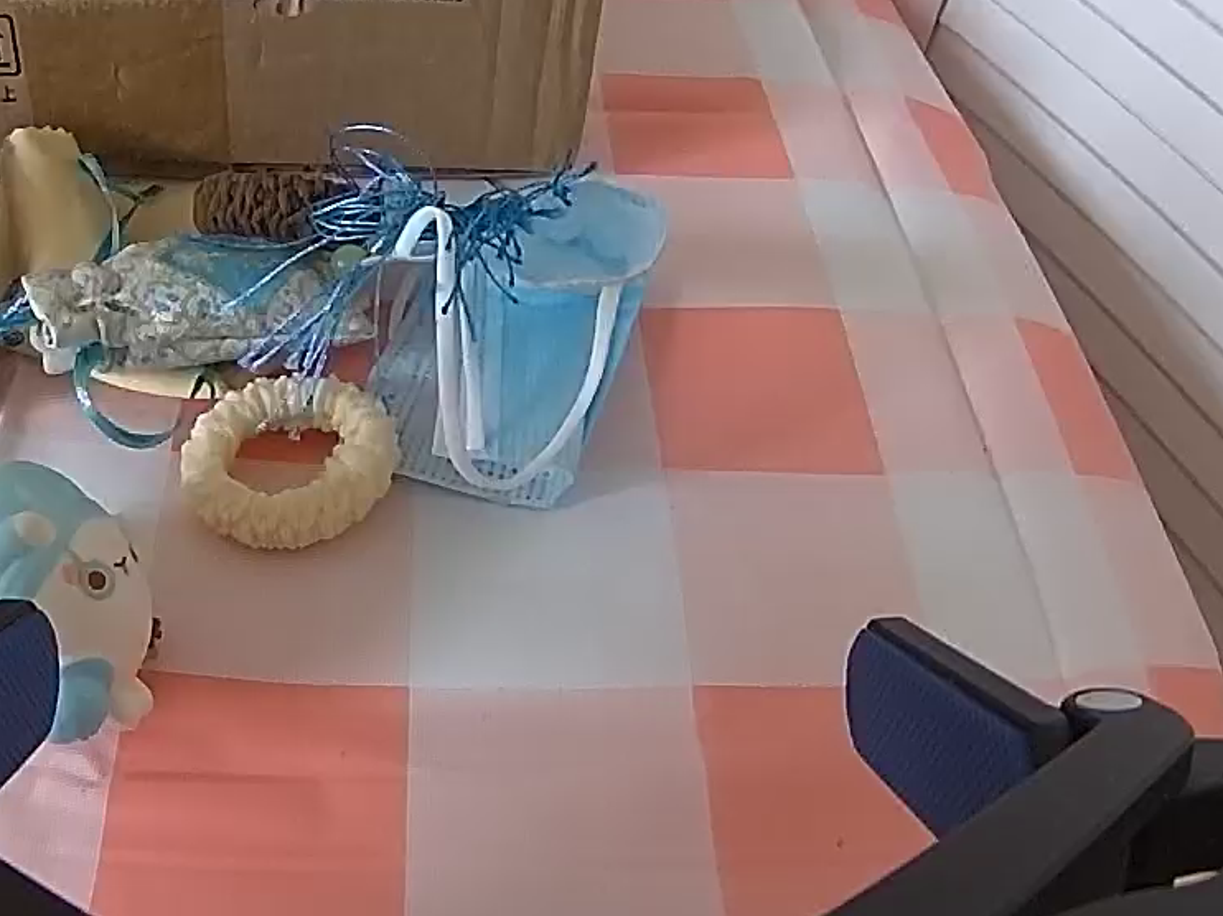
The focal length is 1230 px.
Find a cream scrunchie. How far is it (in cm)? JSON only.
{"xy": [292, 518], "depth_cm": 25.1}
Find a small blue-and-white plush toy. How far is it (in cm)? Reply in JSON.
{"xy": [17, 532], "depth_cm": 19.9}
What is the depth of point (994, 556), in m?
0.267
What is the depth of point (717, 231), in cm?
34.4
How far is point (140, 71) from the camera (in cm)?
31.5
